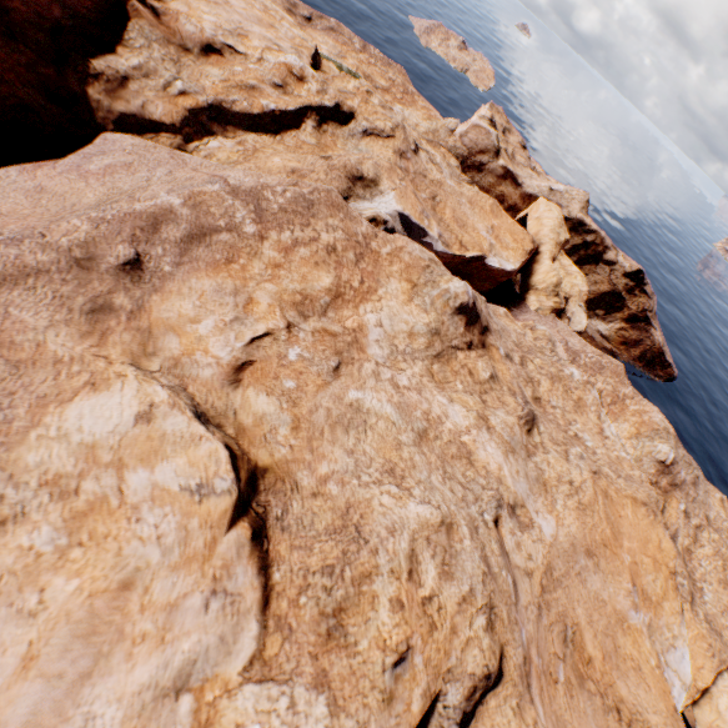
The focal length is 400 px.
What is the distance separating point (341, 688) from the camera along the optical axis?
40.6 feet

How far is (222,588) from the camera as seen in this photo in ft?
41.5

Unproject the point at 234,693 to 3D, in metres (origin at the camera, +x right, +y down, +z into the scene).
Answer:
(-3.60, 9.19, 11.53)

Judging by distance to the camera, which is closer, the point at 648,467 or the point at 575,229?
the point at 648,467

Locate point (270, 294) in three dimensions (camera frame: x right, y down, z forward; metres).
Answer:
(-4.71, -3.57, 20.36)

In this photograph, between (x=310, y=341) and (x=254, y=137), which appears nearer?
(x=310, y=341)

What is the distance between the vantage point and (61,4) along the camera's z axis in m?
22.9

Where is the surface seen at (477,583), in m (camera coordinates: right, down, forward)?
(4.43, 8.48, 15.51)

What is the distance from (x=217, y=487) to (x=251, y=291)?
9.92 m

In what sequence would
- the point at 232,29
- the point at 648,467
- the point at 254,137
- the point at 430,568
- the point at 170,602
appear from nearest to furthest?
1. the point at 170,602
2. the point at 430,568
3. the point at 254,137
4. the point at 232,29
5. the point at 648,467

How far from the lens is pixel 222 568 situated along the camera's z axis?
507 inches

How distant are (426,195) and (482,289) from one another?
11.6 metres

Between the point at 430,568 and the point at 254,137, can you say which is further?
the point at 254,137

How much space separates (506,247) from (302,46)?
1158 inches

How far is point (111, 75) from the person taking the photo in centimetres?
2437

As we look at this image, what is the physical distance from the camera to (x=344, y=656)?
42.2ft

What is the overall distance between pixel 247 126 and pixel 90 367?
79.5 feet

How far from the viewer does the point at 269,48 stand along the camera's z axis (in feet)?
116

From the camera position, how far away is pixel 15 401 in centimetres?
1240

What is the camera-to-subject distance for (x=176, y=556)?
1244 centimetres

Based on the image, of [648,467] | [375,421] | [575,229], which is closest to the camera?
[375,421]

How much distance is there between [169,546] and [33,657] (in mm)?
3510

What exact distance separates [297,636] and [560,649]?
12.7 m
